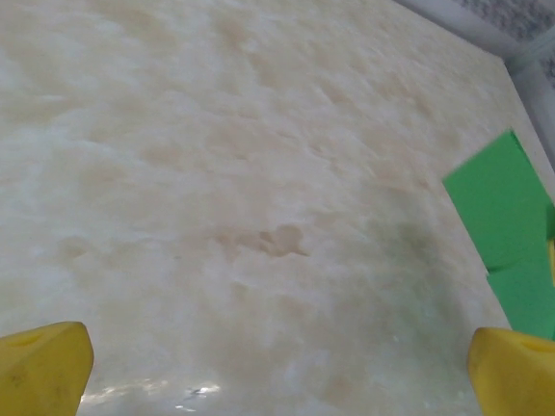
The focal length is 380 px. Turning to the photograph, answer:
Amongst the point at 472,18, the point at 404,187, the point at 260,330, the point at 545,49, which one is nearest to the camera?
the point at 260,330

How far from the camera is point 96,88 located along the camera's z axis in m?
0.272

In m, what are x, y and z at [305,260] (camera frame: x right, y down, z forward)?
(0.023, 0.042, 0.305)

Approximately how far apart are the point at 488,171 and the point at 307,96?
0.607 feet

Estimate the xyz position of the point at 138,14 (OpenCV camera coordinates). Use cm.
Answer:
(-11.8, -16.4, 31.9)

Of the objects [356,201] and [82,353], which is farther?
[356,201]

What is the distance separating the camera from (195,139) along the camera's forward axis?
298 mm

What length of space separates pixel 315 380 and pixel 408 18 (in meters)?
0.576

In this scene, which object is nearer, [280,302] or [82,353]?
[82,353]

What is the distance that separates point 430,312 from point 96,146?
0.316m

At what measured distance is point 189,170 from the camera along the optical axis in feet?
0.928

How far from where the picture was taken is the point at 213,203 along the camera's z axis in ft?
0.927

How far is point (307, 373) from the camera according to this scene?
0.266 m

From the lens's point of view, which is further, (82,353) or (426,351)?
(426,351)

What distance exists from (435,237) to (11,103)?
389 mm

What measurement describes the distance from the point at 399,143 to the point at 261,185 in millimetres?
212

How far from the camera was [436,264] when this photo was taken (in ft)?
1.275

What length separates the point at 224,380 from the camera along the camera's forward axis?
0.770 ft

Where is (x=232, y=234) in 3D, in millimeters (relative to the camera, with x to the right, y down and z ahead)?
(-33, 19, 280)

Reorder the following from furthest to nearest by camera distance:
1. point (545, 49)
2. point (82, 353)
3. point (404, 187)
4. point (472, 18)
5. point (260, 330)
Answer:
1. point (545, 49)
2. point (472, 18)
3. point (404, 187)
4. point (260, 330)
5. point (82, 353)

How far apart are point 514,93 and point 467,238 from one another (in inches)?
17.74

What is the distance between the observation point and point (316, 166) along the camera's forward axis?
14.00 inches

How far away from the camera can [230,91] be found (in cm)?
33.8
